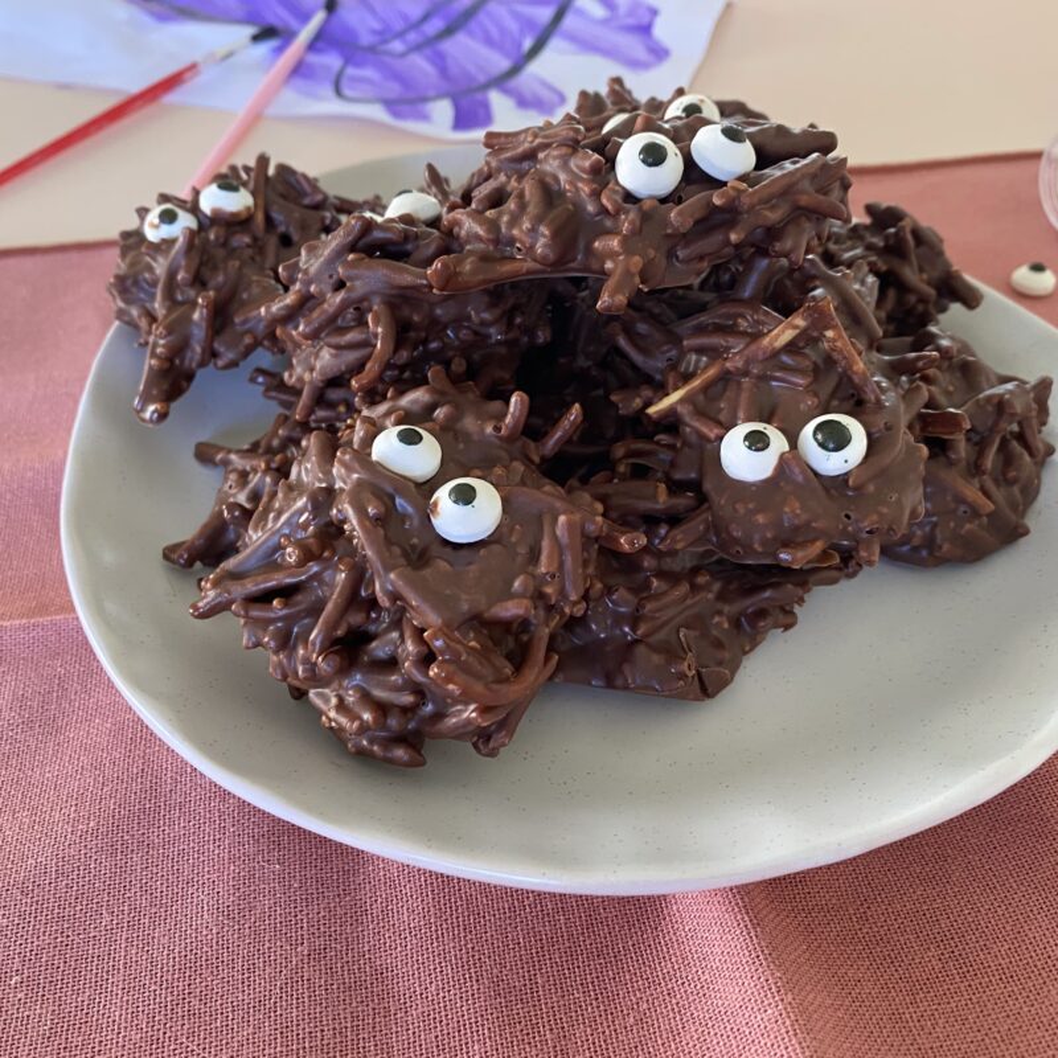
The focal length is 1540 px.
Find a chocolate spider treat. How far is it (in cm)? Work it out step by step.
Pixel: (418, 573)
Edges: (291, 684), (577, 418)
Apparent size = sqrt((577 - 291)**2 + (684 - 418)**2) = 391 px
Real size ~ 7.5 cm
Depth = focal length * real size / apparent size = 1540 * 7.5 / 391 = 29.5 cm
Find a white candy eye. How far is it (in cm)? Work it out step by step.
Pixel: (466, 509)
Edges: (430, 519), (501, 500)
Apparent size = sqrt((501 - 430)**2 + (519 - 500)**2) = 73 px
Real size ~ 1.4 cm
Depth = focal length * real size / apparent size = 1540 * 1.4 / 73 = 29.5 cm
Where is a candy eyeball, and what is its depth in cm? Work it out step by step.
Pixel: (648, 165)
Edges: (618, 151), (679, 181)
Apparent size = sqrt((679 - 618)**2 + (181 - 151)**2) = 68 px
Real size ~ 1.4 cm
Depth = focal length * real size / apparent size = 1540 * 1.4 / 68 = 31.7 cm
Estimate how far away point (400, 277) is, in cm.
31.3
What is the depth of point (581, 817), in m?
0.301
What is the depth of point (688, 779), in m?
0.310
